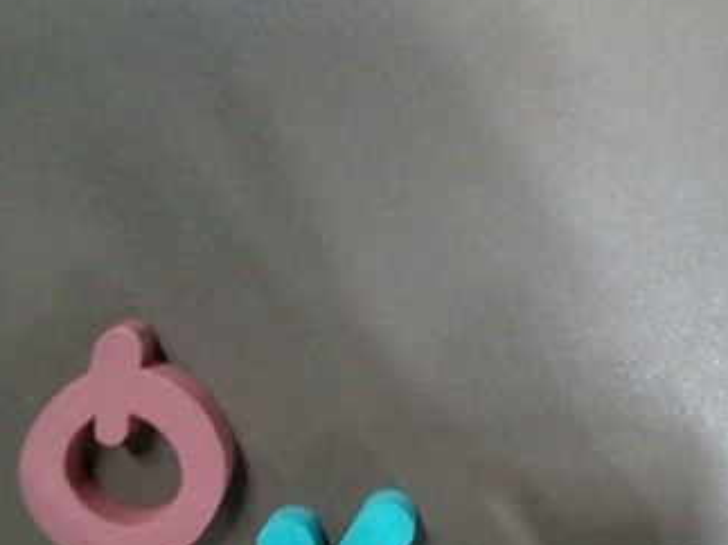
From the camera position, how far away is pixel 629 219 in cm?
14.1

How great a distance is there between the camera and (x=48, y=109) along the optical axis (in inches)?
5.83

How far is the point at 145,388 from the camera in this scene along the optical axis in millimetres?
143

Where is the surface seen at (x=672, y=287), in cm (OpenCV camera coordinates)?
(5.1, 0.2, 14.1)

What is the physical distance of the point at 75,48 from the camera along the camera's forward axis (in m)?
0.15

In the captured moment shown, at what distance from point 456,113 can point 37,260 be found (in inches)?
2.88

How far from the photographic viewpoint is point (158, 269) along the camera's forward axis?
0.15 m

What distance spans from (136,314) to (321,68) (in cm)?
5.1

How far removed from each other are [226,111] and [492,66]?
1.74 inches

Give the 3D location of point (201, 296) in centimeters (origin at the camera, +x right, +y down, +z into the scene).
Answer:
(-2.6, 0.4, 14.8)

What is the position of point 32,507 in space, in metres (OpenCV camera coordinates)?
(-0.052, 0.038, 0.145)

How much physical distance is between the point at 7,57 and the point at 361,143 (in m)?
0.06

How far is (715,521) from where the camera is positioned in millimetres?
143

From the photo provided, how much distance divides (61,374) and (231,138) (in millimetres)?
48

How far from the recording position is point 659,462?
14.3 cm

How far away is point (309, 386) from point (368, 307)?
1.6cm

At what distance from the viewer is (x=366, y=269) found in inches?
5.71

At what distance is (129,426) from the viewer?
14.4 cm
